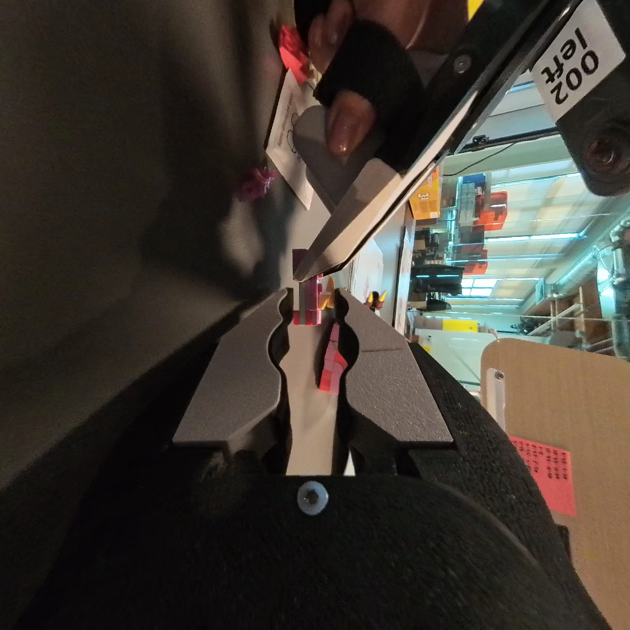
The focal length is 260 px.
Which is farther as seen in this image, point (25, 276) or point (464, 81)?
point (464, 81)

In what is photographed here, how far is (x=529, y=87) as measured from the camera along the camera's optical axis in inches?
103.29

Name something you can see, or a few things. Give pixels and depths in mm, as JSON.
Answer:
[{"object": "bigger model", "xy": [332, 368], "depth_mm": 202}]

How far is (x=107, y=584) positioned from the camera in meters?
0.041

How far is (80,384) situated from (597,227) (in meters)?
6.111

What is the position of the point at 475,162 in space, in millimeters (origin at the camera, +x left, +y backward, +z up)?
(-1887, -3099, 1783)

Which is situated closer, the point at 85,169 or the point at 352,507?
the point at 352,507

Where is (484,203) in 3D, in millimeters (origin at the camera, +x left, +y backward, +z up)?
(-2240, -3500, 1480)

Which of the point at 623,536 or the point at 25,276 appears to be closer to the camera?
the point at 25,276

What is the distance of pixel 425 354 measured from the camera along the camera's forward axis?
0.297 ft

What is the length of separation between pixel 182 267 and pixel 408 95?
4.26 inches

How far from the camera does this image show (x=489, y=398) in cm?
39.5

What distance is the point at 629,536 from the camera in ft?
1.072

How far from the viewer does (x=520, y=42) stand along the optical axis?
96 millimetres

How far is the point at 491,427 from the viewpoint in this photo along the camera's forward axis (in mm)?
67

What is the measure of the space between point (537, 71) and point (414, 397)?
0.597 feet

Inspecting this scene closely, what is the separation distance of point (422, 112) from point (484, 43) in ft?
0.080

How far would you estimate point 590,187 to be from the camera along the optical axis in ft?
0.450
